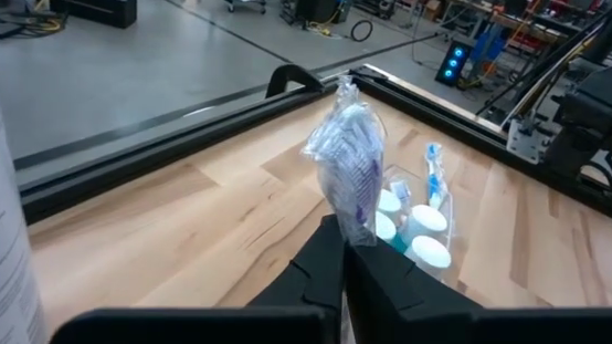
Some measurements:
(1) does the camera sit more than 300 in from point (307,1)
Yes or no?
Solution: no
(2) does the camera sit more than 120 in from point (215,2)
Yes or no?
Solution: yes
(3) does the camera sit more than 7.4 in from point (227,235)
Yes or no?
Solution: yes
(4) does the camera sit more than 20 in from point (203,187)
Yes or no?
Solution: no
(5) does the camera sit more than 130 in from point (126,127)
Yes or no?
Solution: no
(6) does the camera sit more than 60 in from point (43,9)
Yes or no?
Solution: yes
